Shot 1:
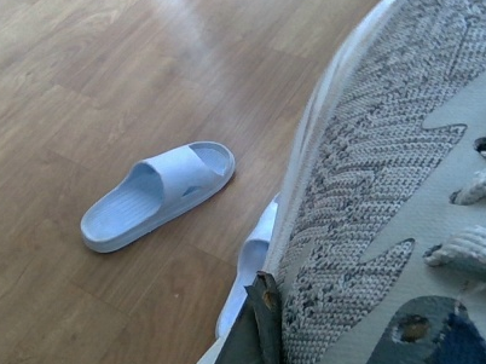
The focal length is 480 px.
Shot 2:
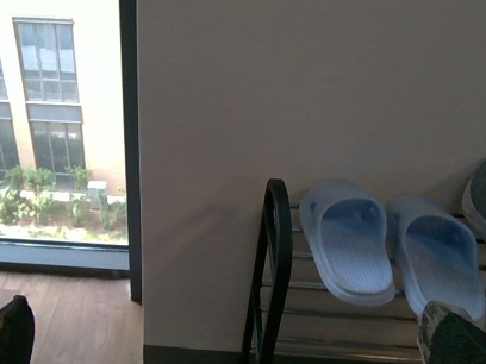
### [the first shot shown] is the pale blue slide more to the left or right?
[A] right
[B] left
[B] left

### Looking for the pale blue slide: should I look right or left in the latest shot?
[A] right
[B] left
[A] right

